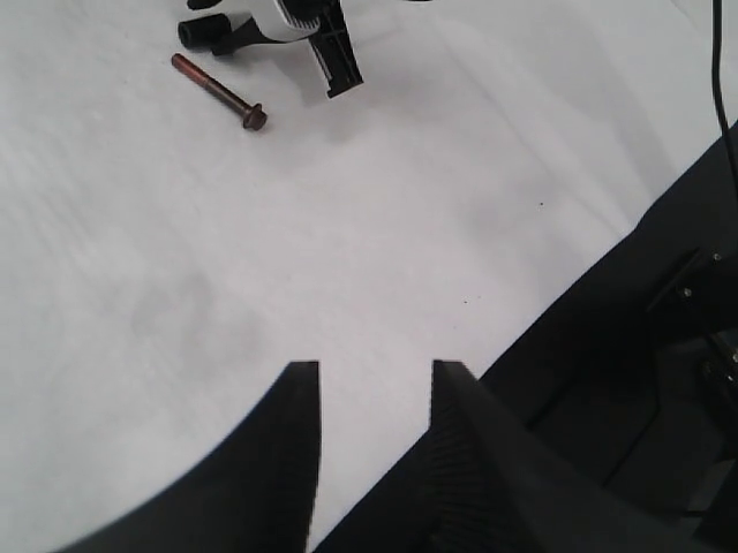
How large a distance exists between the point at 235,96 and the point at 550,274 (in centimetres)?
28.1

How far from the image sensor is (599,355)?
1.477ft

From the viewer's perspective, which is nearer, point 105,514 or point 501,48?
point 105,514

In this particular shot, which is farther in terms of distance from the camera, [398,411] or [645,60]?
[645,60]

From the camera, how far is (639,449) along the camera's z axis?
0.430m

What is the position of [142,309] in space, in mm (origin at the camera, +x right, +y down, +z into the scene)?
(-130, 33, 328)

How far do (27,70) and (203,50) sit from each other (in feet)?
0.371

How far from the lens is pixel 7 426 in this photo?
0.286m

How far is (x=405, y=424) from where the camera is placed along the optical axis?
1.219ft

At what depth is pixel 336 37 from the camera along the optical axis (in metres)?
0.353

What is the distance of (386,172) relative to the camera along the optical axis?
0.448 metres

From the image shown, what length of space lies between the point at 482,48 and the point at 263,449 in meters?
0.532

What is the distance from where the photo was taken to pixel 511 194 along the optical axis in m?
0.490

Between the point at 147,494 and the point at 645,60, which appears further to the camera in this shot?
the point at 645,60

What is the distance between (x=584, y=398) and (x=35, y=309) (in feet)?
1.202

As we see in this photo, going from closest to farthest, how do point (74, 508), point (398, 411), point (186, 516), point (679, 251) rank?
point (186, 516), point (74, 508), point (398, 411), point (679, 251)

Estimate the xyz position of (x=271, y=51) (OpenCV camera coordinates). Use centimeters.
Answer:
(-7.6, -15.6, 44.5)

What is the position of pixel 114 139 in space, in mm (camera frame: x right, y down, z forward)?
(-159, -70, 357)

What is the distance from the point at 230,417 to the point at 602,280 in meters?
0.326

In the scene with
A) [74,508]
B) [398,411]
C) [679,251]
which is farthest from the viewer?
[679,251]

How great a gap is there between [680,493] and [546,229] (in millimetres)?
224

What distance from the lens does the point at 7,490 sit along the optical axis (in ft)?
0.911

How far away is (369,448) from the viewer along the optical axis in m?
0.357
